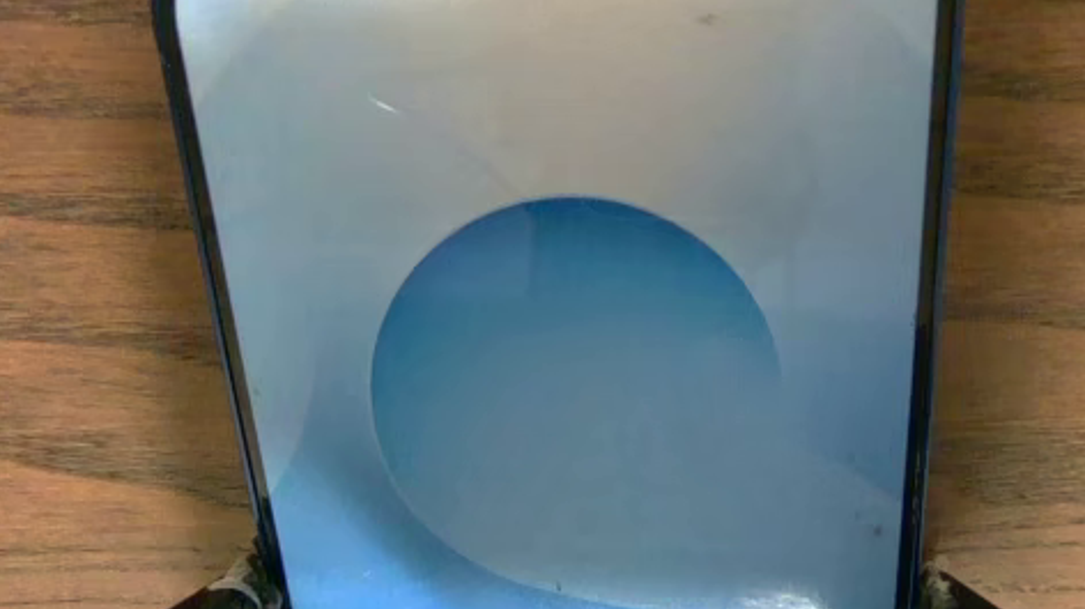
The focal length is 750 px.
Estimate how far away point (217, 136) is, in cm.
7.1
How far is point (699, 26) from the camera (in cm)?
6.7
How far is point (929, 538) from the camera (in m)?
0.093
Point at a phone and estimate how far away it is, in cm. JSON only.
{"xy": [564, 150], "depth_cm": 7.0}
